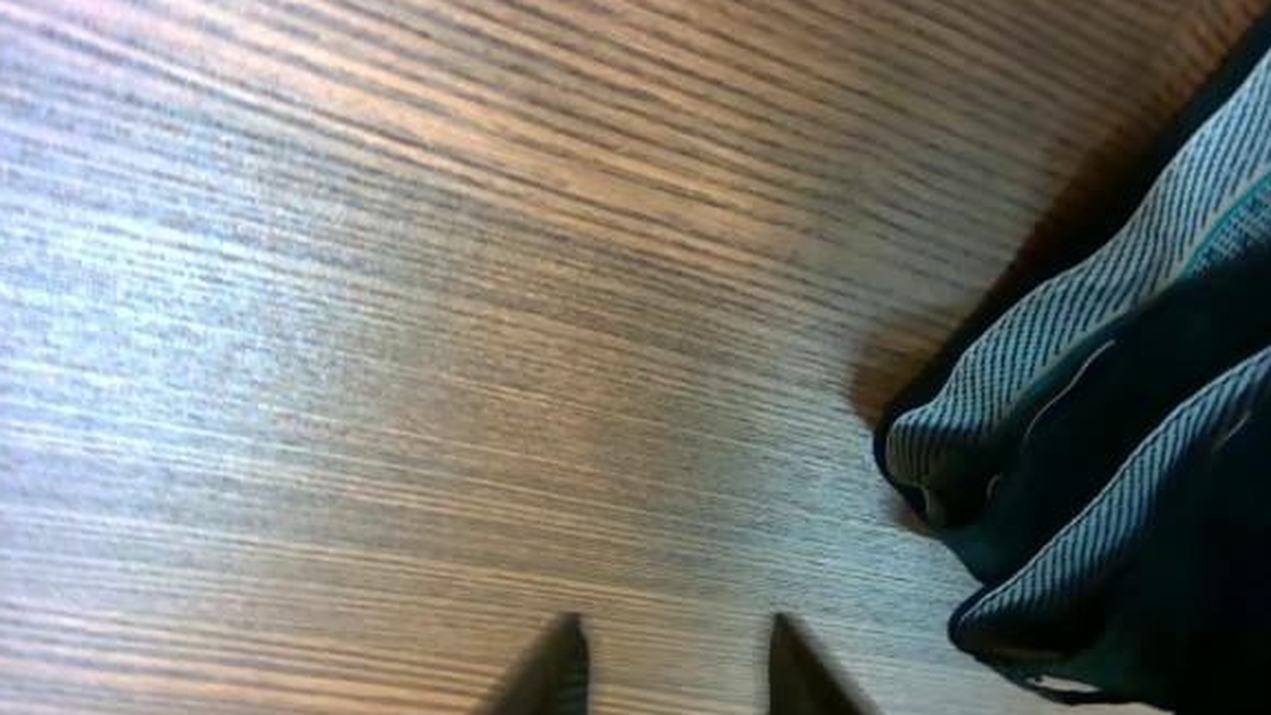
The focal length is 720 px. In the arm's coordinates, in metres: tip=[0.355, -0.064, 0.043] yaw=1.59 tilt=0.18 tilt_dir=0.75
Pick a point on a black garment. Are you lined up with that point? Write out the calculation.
Black garment: pixel (1212, 438)
Spot straight below the gripper: (645, 410)
Offset right in the image ≈ 0.114 m
Offset up in the image ≈ -0.006 m
Image right, in the arm's axes = (cos(yaw), sin(yaw)) = (cos(1.59), sin(1.59)) = (-0.019, 1.000)
Image up, in the arm's axes = (-sin(yaw), cos(yaw)) = (-1.000, -0.019)
Move = offset right × image right + offset up × image up = 0.114 × (-0.019, 1.000) + (-0.006) × (-1.000, -0.019) = (0.004, 0.114) m
Goal = tip + move = (0.355, -0.064) + (0.004, 0.114) = (0.359, 0.050) m
Length of the move = √(0.004² + 0.114²) = 0.114 m
Lined up (within 0.02 m)? 0.114 ≥ 0.02, so no
